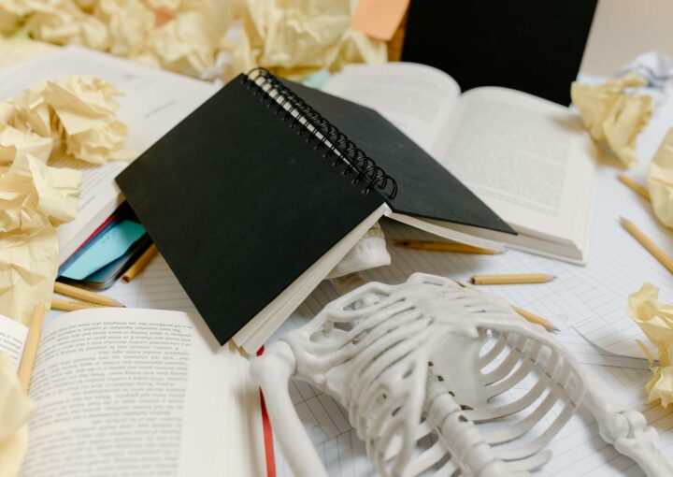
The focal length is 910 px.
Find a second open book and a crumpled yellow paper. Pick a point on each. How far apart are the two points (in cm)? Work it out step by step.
Second open book: at (492, 151), depth ≈ 91.1 cm
Crumpled yellow paper: at (614, 113), depth ≈ 94.7 cm
Gap in the image plane ≈ 14.1 cm
Depth gap = 94.7 - 91.1 = 3.6 cm
Distance = sqrt(gap in the image plane^2 + depth gap^2) = sqrt(14.1^2 + 3.6^2) = 14.6 cm
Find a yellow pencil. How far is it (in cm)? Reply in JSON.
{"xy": [443, 247], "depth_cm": 81.3}
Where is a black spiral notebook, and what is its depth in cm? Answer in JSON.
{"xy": [282, 198], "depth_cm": 71.7}
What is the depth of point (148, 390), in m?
0.650
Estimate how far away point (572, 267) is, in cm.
81.9
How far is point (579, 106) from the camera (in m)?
0.975
